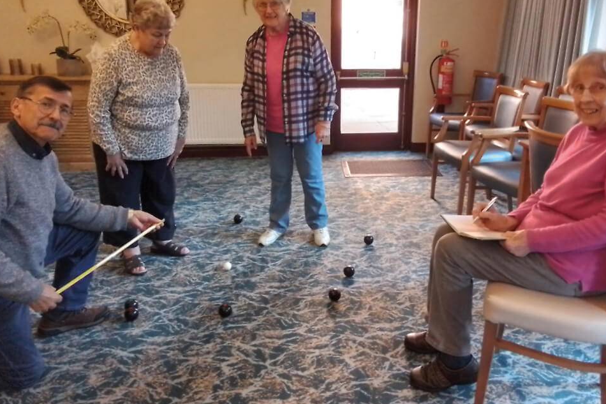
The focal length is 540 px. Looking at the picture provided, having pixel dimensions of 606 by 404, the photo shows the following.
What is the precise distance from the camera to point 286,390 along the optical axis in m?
1.97

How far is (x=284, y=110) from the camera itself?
2.85 metres

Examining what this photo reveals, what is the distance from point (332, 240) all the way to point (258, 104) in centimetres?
93

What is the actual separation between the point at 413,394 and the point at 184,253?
1.60 metres

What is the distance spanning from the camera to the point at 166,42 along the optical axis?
261 cm

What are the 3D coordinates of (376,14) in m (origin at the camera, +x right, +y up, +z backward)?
(0.71, 1.79, -5.08)

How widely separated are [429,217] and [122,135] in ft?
6.66

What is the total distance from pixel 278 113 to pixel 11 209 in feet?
4.80

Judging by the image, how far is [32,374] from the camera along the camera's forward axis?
6.60 ft

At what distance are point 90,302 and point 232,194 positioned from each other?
1.70m

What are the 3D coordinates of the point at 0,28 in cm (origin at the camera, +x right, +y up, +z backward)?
(-259, 149, -476)

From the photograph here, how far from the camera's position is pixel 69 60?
4.61 m

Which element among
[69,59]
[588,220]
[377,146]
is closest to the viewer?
[588,220]

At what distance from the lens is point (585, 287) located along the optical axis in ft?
5.39

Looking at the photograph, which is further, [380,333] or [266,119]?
[266,119]

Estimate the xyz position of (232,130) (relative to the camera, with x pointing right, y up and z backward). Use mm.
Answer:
(-663, 677, -5144)

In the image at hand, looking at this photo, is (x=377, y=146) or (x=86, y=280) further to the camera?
(x=377, y=146)

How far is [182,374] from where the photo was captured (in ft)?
6.80

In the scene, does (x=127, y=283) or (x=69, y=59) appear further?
(x=69, y=59)

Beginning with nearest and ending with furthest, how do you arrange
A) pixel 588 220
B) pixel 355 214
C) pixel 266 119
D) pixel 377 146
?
1. pixel 588 220
2. pixel 266 119
3. pixel 355 214
4. pixel 377 146

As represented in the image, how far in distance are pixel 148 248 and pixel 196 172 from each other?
5.40 ft

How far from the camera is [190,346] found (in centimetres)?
225

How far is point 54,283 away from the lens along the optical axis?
2382 mm
